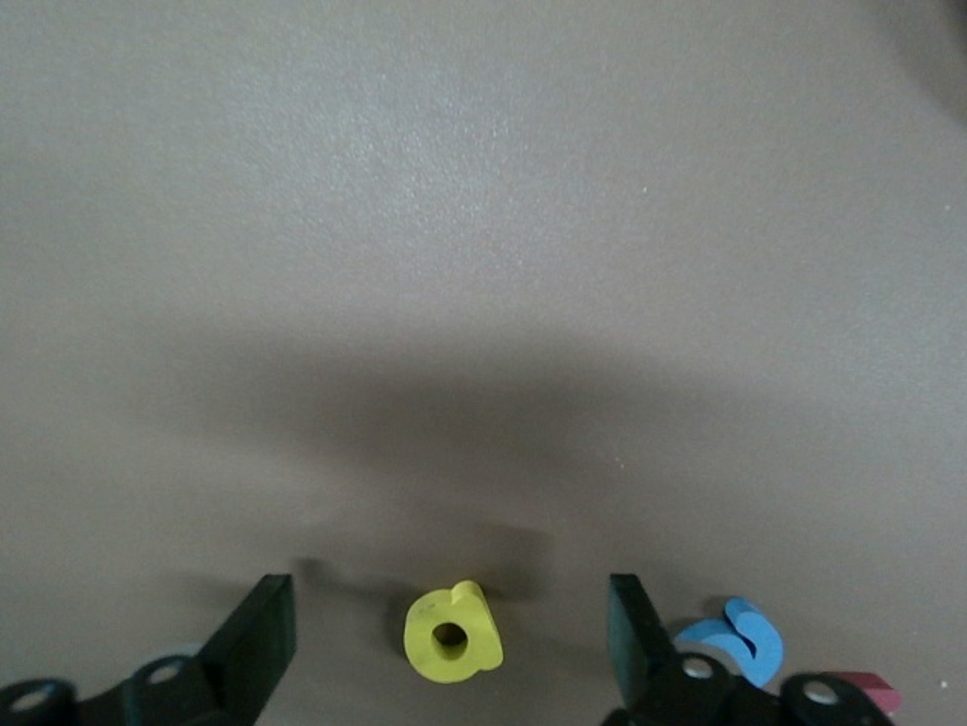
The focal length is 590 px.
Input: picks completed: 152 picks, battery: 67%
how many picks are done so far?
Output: 152 picks
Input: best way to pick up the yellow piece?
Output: center it, then close gently on its sides
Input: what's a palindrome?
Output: It's a word or phrase that reads the same forwards and backwards, like "level".
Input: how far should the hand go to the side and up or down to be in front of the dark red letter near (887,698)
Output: 0.130m right, 0.037m down.
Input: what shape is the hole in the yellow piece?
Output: round
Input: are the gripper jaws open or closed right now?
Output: The gripper is open, with a wide gap between its jaws.
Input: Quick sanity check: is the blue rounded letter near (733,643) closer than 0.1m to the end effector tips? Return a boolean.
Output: True
